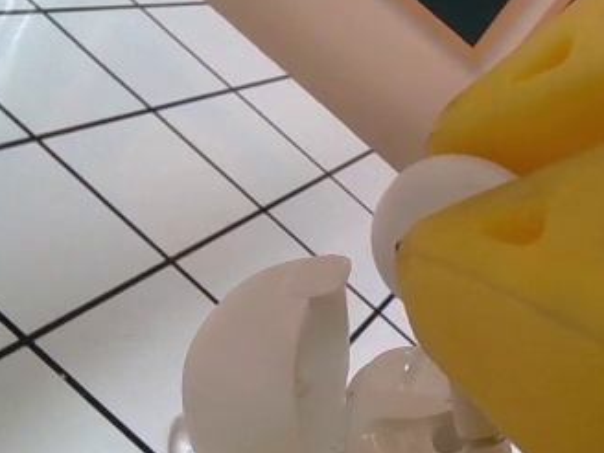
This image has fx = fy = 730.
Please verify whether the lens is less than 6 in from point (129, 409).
Nope
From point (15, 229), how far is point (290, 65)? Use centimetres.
41.8
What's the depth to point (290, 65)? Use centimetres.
73.0
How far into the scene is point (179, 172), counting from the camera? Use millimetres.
468
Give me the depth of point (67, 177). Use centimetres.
41.0
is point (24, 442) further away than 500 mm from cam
Nope
